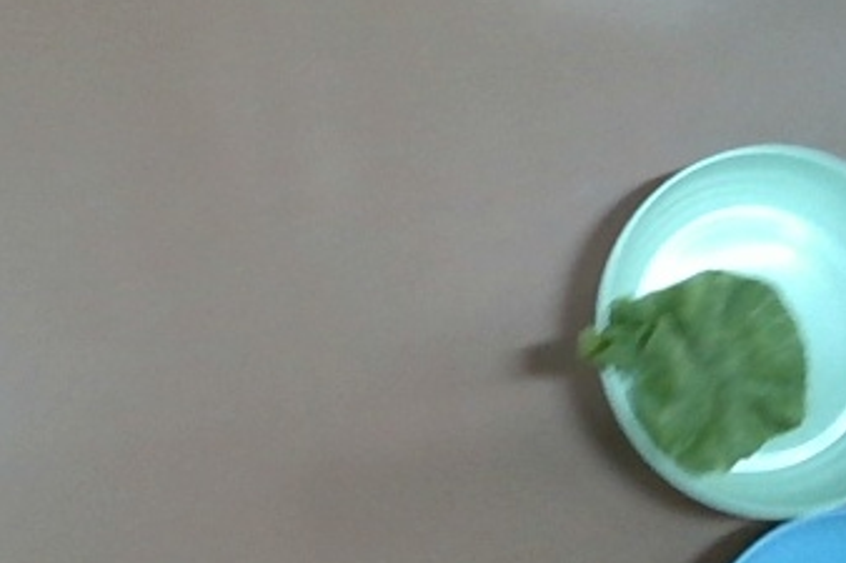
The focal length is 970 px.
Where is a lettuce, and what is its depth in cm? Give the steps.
Position in the image: (707, 346)
Edges: (655, 294), (772, 436)
Size in pixels = sqrt((772 - 655)^2 + (436 - 294)^2) = 184 px
Real size ≈ 10.2 cm
Depth = focal length * real size / size in pixels = 970 * 10.2 / 184 = 53.8 cm
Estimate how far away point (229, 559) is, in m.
0.510
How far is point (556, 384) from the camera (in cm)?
53.0
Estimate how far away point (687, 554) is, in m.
0.527
